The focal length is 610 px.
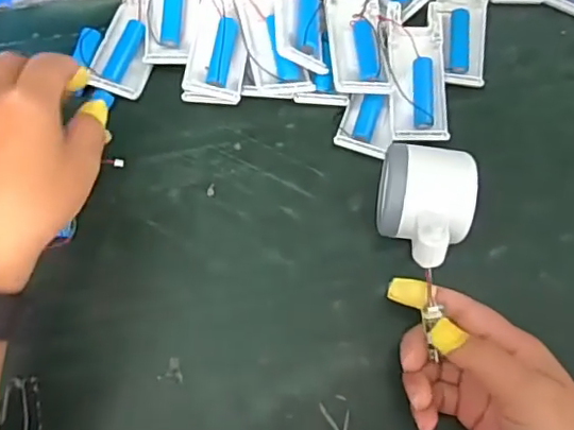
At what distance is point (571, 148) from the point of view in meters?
0.418

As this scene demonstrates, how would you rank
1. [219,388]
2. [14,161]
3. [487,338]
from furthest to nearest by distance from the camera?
[219,388]
[487,338]
[14,161]

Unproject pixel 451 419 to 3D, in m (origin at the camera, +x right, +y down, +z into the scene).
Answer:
(0.099, 0.122, 0.365)

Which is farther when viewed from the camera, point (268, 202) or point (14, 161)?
point (268, 202)

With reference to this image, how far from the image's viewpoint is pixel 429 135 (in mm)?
409

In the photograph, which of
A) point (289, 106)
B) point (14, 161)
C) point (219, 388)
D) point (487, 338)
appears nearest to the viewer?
point (14, 161)

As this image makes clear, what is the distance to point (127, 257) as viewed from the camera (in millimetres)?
406

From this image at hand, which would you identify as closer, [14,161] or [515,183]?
[14,161]

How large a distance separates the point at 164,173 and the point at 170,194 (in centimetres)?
1.7

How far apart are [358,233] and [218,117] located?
5.12 inches

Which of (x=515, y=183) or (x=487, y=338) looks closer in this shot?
(x=487, y=338)

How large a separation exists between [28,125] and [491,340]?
265mm

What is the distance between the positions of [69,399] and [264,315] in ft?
0.411

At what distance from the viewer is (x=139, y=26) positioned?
1.456ft

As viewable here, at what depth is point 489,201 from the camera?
40.5cm

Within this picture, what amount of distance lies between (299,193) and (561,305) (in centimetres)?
18.8

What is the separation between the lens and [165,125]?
43.6 centimetres

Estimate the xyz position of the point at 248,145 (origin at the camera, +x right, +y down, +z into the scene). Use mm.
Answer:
(-26, -49, 430)

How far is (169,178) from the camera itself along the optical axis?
424 mm

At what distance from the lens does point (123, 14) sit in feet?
1.475

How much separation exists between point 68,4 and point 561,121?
1.223ft

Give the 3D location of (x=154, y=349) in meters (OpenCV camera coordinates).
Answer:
(-0.081, 0.083, 0.390)

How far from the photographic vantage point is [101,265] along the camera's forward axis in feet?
1.323
